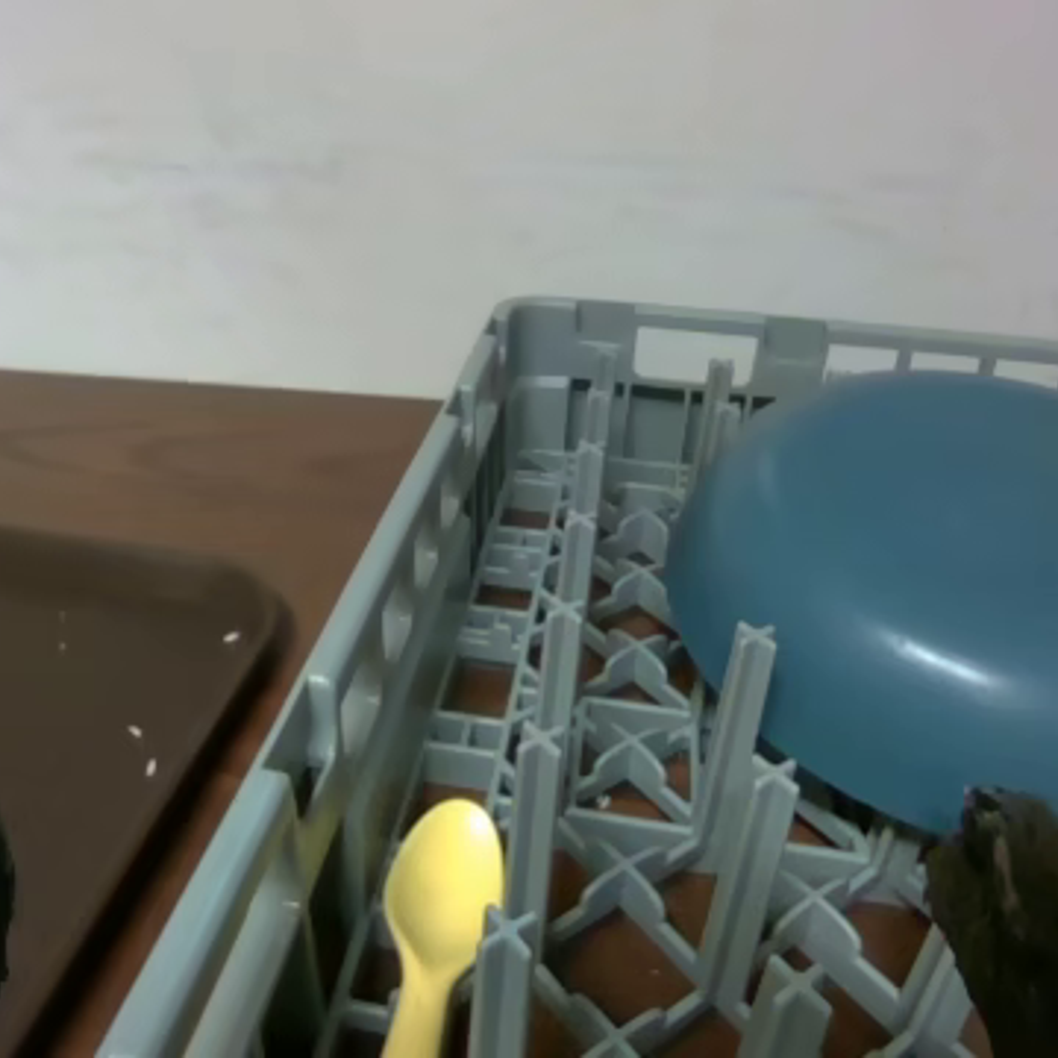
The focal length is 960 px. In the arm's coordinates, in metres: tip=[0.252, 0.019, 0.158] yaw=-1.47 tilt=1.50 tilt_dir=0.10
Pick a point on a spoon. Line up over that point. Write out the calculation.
Spoon: pixel (445, 900)
Where the gripper would land: below the picture
Error right in the picture ≈ -0.004 m
Error up in the picture ≈ 0.108 m
Picture right, in the arm's axes = (cos(yaw), sin(yaw)) = (cos(-1.47), sin(-1.47)) = (0.101, -0.995)
Picture up, in the arm's axes = (-sin(yaw), cos(yaw)) = (0.995, 0.101)
Move = error right * picture right + error up * picture up = -0.004 * (0.101, -0.995) + 0.108 * (0.995, 0.101) = (0.107, 0.015) m
New position = tip + move = (0.252, 0.019) + (0.107, 0.015) = (0.359, 0.034) m
Length of the move = sqrt(0.107^2 + 0.015^2) = 0.108 m
Lined up to begin with (within 0.02 m)? 0.108 >= 0.02, so no
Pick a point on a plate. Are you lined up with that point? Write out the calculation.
Plate: pixel (1000, 601)
Where the gripper would land: below the picture
Error right in the picture ≈ 0.147 m
Error up in the picture ≈ 0.151 m
Picture right, in the arm's axes = (cos(yaw), sin(yaw)) = (cos(-1.47), sin(-1.47)) = (0.101, -0.995)
Picture up, in the arm's axes = (-sin(yaw), cos(yaw)) = (0.995, 0.101)
Move = error right * picture right + error up * picture up = 0.147 * (0.101, -0.995) + 0.151 * (0.995, 0.101) = (0.165, -0.131) m
New position = tip + move = (0.252, 0.019) + (0.165, -0.131) = (0.417, -0.112) m
Length of the move = sqrt(0.165^2 + (-0.131)^2) = 0.211 m
Lined up (within 0.02 m)? 0.211 >= 0.02, so no
